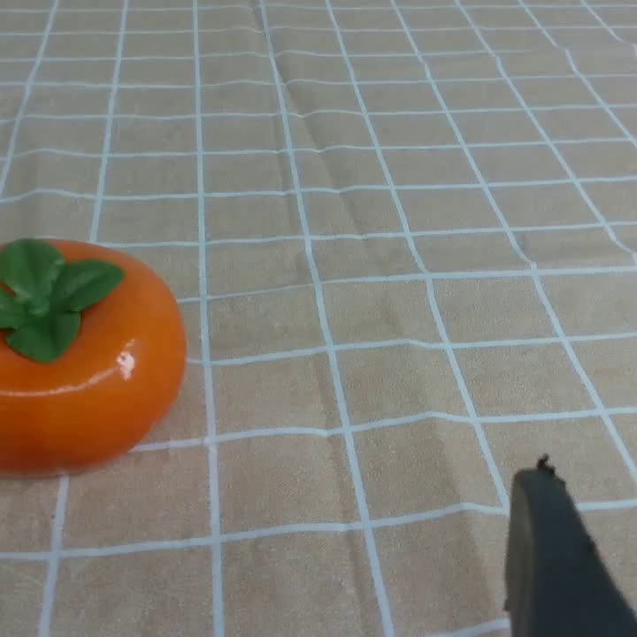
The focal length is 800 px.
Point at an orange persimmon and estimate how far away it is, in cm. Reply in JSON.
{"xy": [35, 390], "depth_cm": 22.5}
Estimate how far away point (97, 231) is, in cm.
36.3
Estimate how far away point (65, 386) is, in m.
0.226
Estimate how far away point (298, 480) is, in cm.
26.3
